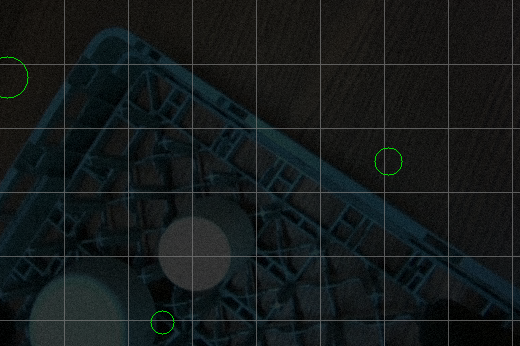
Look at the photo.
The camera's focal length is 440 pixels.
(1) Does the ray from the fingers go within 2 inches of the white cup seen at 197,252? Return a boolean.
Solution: False
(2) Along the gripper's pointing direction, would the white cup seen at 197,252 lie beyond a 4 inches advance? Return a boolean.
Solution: True
